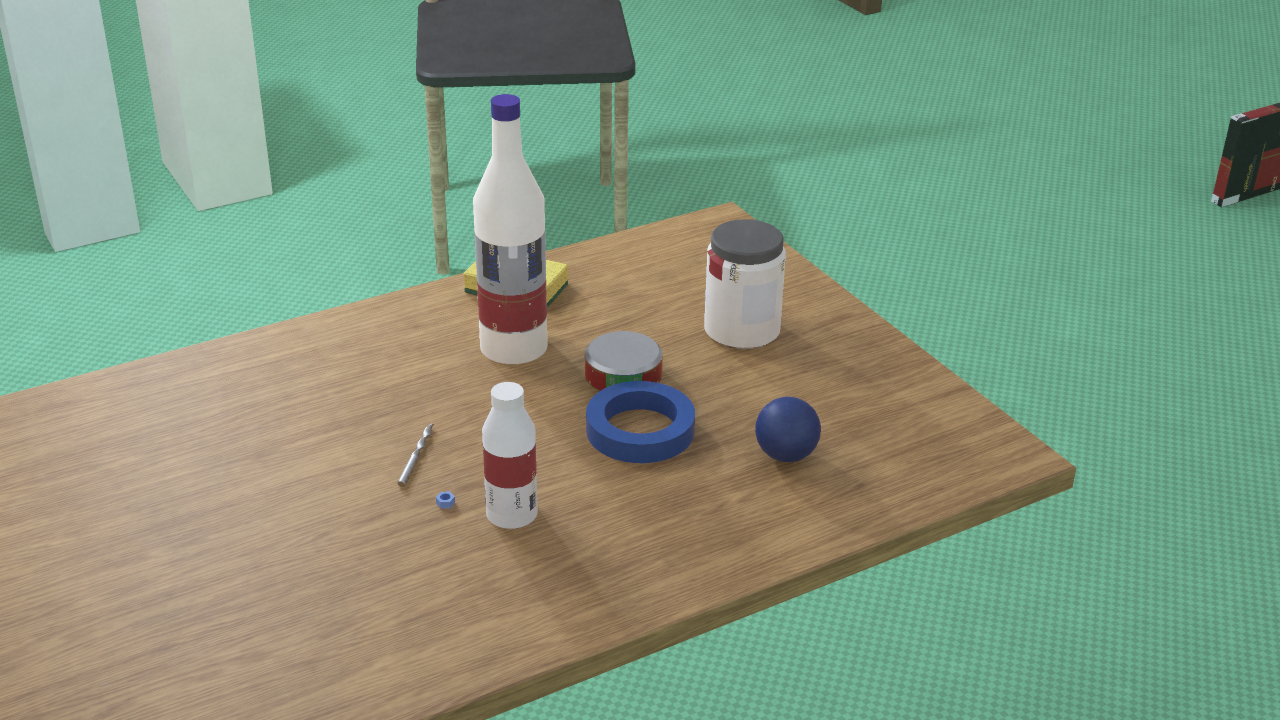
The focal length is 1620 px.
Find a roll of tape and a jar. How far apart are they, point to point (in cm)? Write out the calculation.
Roll of tape: at (640, 442), depth ≈ 164.3 cm
Jar: at (744, 284), depth ≈ 178.0 cm
Gap across the image ≈ 20.2 cm
Depth gap = 178.0 - 164.3 = 13.7 cm
Total distance = √(gap across the image² + depth gap²) = √(20.2² + 13.7²) = 24.4 cm
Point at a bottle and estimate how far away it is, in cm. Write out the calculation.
Position in the image: (510, 246)
Edges: (474, 229), (544, 228)
Size in pixels = √((544 - 474)² + (229 - 228)²) = 70 px
Actual size ≈ 7.4 cm
Distance from the camera = focal length · actual size / size in pixels = 1620 · 7.4 / 70 = 171.3 cm
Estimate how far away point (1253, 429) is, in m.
3.026
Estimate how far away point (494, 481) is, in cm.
153.8
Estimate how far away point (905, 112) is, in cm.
416.5
